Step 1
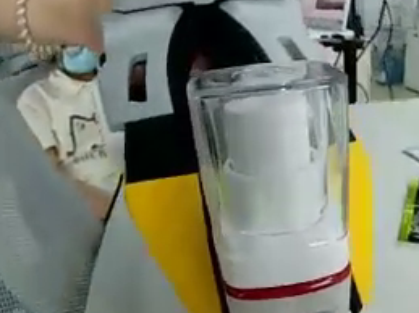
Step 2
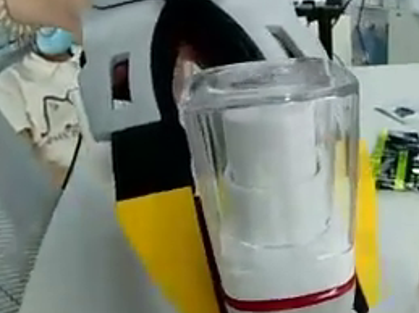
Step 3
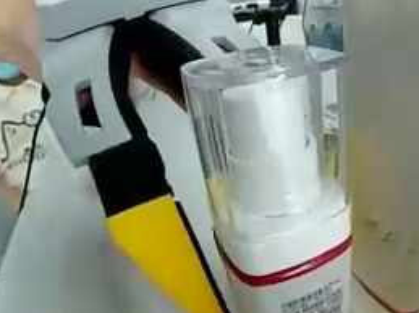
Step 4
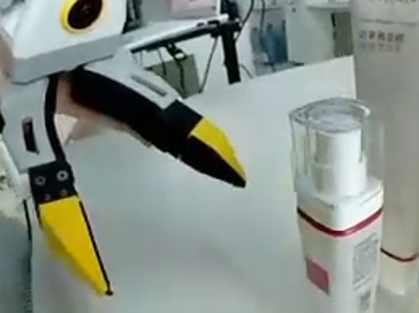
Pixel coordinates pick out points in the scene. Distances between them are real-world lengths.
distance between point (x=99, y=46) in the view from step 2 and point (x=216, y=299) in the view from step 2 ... 9.0 centimeters.
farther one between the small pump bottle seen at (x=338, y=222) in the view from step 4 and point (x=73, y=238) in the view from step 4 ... Point (x=73, y=238) in the view from step 4.
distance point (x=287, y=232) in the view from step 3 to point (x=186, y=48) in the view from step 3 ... 9.4 centimeters.
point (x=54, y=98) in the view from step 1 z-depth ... 81.6 centimeters.
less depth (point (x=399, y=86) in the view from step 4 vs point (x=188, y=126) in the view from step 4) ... Point (x=399, y=86) in the view from step 4.
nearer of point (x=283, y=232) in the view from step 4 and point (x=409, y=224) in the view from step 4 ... Point (x=409, y=224) in the view from step 4.
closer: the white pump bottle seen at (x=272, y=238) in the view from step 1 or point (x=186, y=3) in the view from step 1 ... The white pump bottle seen at (x=272, y=238) in the view from step 1.
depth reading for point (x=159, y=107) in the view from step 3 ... 53.4 centimeters.
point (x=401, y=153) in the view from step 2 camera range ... 26.1 centimeters.
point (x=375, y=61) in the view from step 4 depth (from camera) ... 13.0 centimeters.
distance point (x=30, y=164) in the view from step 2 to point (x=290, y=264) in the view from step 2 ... 32.6 centimeters.
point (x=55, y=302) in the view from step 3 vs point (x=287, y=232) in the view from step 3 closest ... Point (x=287, y=232) in the view from step 3.
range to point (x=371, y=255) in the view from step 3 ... 10.0 centimeters.
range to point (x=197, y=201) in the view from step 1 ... 8.7 centimeters.
